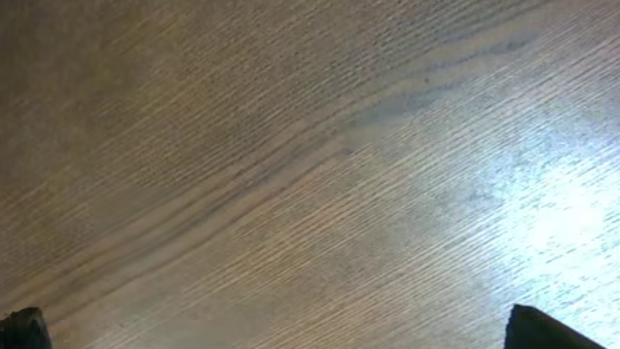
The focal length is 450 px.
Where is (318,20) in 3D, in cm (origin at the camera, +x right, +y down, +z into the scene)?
(0.4, -7.1, 20.6)

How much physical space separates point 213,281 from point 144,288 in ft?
0.122

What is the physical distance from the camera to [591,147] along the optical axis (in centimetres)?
23.8

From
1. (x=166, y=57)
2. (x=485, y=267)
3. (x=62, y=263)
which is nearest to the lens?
(x=166, y=57)

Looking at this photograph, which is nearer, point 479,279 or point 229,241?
point 229,241

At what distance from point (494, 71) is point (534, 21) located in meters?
0.028

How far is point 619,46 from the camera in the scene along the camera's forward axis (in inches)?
8.90

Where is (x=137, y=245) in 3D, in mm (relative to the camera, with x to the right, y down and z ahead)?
(-89, 37, 225)

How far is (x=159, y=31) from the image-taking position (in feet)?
0.653

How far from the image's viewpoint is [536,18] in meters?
0.218

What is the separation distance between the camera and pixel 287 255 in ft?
0.773

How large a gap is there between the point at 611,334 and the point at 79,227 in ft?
0.977

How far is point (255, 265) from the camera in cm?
23.5

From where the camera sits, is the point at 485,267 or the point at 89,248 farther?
the point at 485,267

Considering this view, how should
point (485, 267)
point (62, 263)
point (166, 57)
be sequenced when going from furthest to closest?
point (485, 267)
point (62, 263)
point (166, 57)

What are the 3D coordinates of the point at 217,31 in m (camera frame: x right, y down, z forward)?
(-0.043, -0.066, 0.202)

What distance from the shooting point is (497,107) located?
0.227m

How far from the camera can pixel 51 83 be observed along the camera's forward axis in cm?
19.9

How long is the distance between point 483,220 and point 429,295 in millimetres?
49

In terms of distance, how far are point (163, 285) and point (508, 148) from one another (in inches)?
7.48

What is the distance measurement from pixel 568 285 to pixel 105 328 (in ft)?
0.831

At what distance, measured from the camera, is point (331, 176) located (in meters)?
0.227
